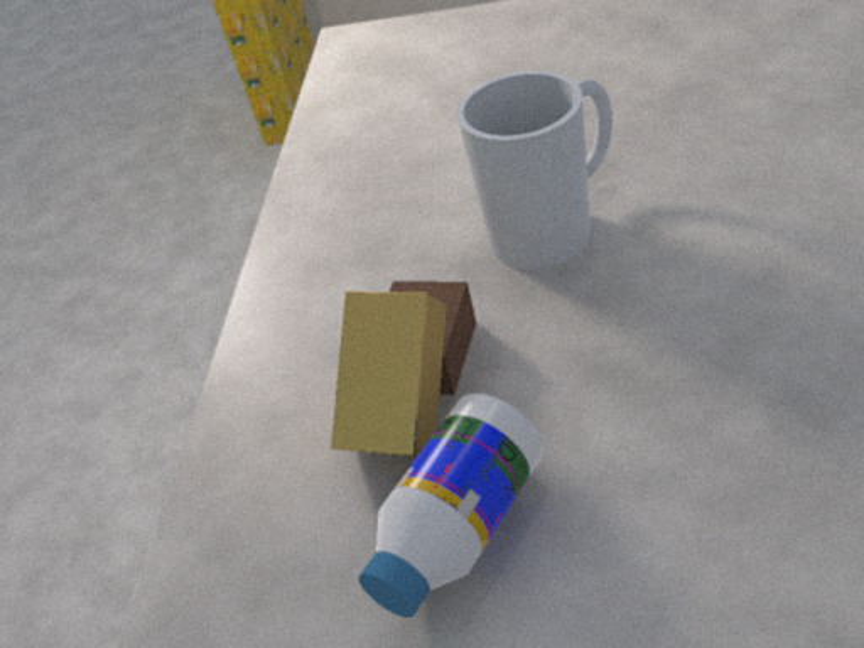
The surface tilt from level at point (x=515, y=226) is 87°.
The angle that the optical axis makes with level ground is 42°.
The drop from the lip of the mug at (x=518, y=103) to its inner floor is 9.7 cm.
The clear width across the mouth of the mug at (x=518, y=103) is 6.5 cm.
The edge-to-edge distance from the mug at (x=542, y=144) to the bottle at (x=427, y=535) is 14.2 cm.
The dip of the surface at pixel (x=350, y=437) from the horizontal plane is 37°.
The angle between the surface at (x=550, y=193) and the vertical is 3°.
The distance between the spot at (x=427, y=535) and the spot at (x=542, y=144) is 23.5 cm.
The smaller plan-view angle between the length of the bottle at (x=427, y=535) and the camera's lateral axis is 58°.
